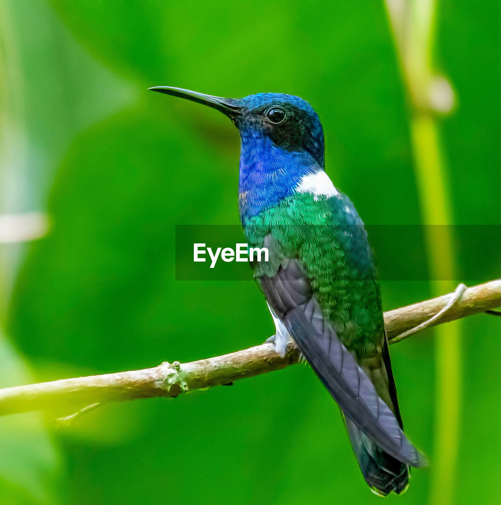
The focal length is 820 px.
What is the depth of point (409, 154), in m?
0.198
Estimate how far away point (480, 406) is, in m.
0.196
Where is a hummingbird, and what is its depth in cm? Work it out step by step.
Location: (316, 274)
Endpoints: (250, 95), (401, 492)
Size in pixels = √((401 − 250)² + (492 − 95)²) = 425 px
Physical size ≈ 9.1 cm
Depth = focal length × physical size / size in pixels = 820 × 9.1 / 425 = 17.6 cm
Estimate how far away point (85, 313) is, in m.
0.194
